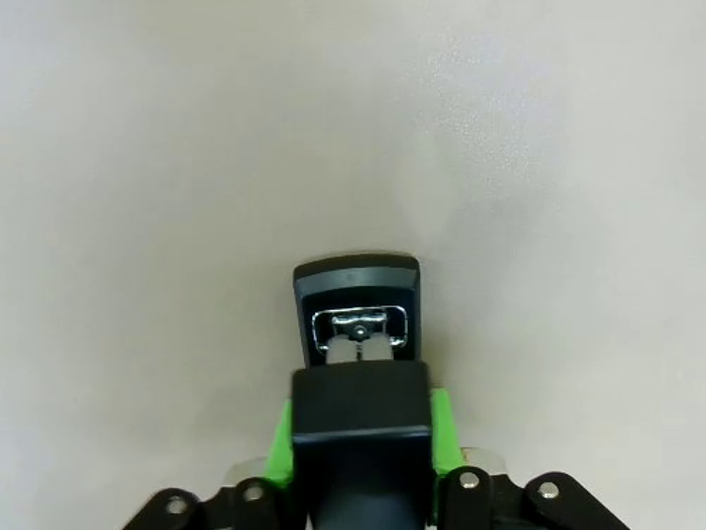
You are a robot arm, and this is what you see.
For the point at (46, 405) versus the point at (426, 139), closer to the camera is the point at (426, 139).
The picture puts the stapler near (356, 309) at a depth of 13.7 cm.
Going straight from the point at (462, 272) to the stapler near (356, 309) covers 3.3 cm.
The real-world distance between the point at (691, 351) and the point at (146, 234) is approximately 19.1 cm.
From where the picture was taken, the point at (462, 272) is about 14.3 cm away.
